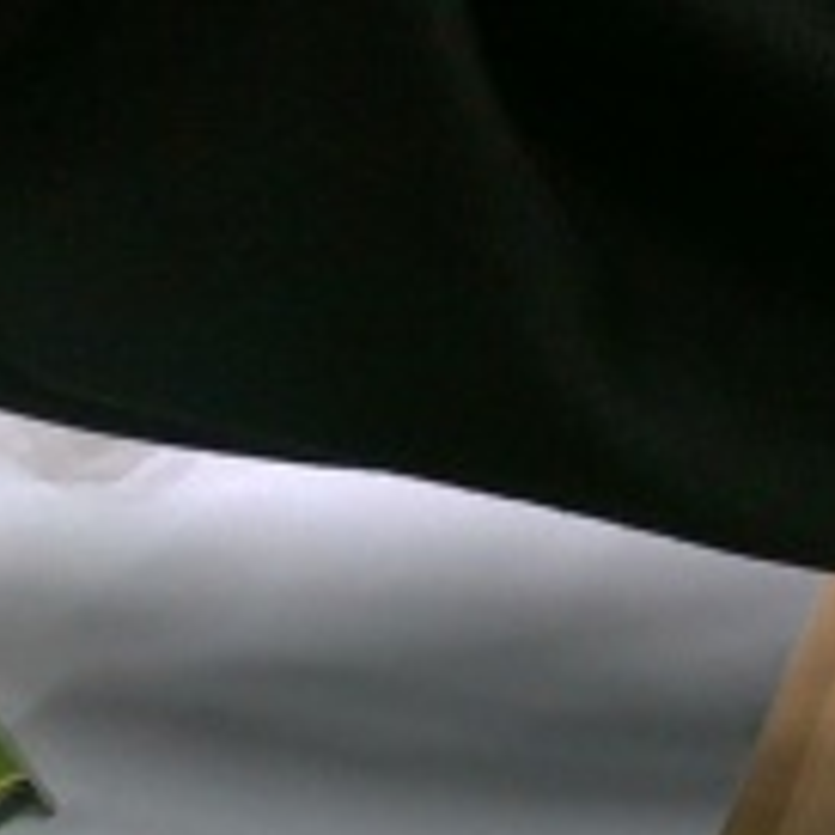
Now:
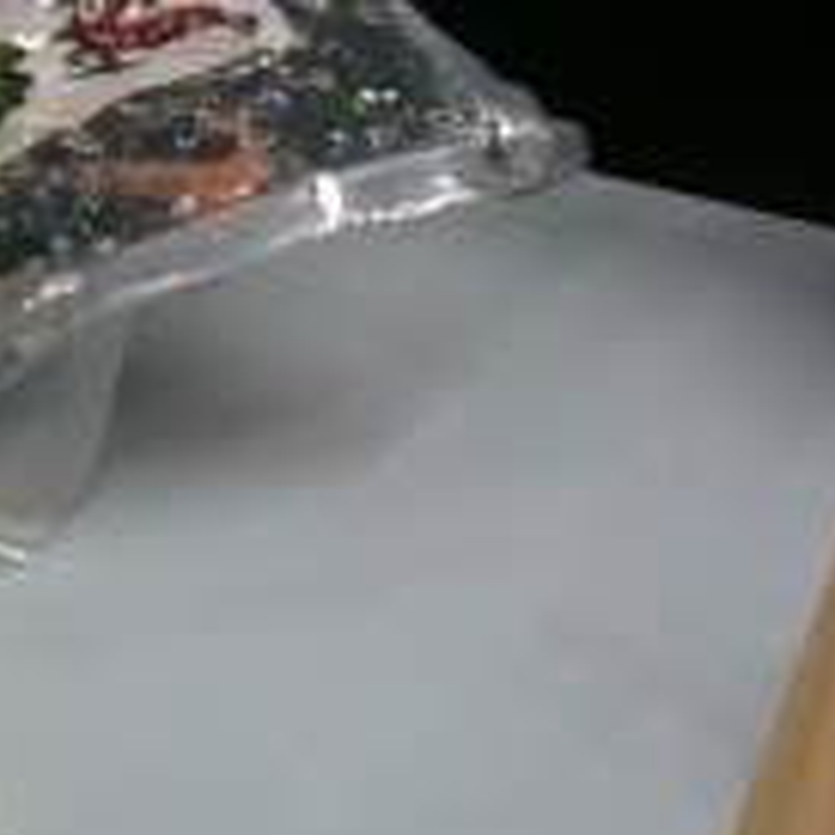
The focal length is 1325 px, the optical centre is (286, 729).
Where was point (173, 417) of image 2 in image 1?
hidden
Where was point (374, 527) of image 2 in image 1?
[405, 505]
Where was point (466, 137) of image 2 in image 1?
moved
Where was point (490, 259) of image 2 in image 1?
hidden
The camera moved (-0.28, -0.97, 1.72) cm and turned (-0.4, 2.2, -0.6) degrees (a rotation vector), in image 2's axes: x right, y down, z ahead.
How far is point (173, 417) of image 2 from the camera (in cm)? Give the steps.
Same point in image 1: hidden, so can't triangulate
Depth ≈ 31.9 cm
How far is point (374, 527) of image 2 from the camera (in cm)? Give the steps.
Same point in image 1: (405, 505)
Lens distortion: small
With the camera's turn undone = (405, 505) rotated by (0.4, -2.2, 0.6) degrees = (356, 497)
Disparity in y = 497 - 527 = -30 px
Pixels from centre = 497 - 729 = -232 px
Depth = (focal length * move down - pixels from centre * move ahead) / disparity = (1325 * (-0.97) - (-232) * 1.72) / (-30) = (-1285.25 - (-399.04)) / (-30) = -886.21 / (-30) = 29.5 cm
